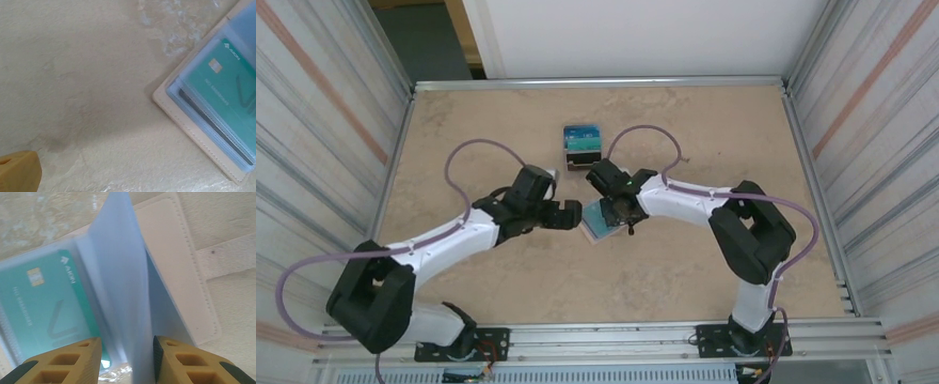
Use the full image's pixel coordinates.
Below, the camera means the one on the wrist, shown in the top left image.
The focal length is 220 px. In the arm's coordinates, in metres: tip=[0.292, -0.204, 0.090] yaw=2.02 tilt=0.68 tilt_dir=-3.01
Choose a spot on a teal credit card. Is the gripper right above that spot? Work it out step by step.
Teal credit card: at (237, 98)
Going straight down, the gripper lands at: (121, 140)
Error right in the picture ≈ 0.092 m
Error up in the picture ≈ 0.032 m
Picture right, in the arm's axes = (cos(yaw), sin(yaw)) = (cos(2.02), sin(2.02)) = (-0.434, 0.901)
Picture up, in the arm's axes = (-sin(yaw), cos(yaw)) = (-0.901, -0.434)
Move = error right × picture right + error up × picture up = 0.092 × (-0.434, 0.901) + 0.032 × (-0.901, -0.434) = (-0.069, 0.069) m
New position = tip + move = (0.292, -0.204) + (-0.069, 0.069) = (0.223, -0.135) m
Distance to move = √((-0.069)² + 0.069²) = 0.098 m
Lined up (within 0.02 m)? 0.098 ≥ 0.02, so no
